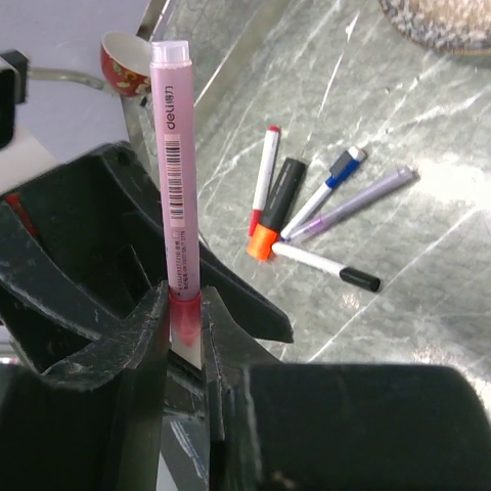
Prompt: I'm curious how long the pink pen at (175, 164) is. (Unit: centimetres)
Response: 10.3

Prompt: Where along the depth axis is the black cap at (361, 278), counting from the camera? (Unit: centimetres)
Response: 31.1

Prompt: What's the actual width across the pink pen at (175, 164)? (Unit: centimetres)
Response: 1.1

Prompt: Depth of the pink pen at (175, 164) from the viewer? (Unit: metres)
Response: 0.116

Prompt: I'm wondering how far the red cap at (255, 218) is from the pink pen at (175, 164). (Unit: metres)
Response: 0.324

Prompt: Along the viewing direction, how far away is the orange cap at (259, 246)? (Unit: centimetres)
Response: 41.2

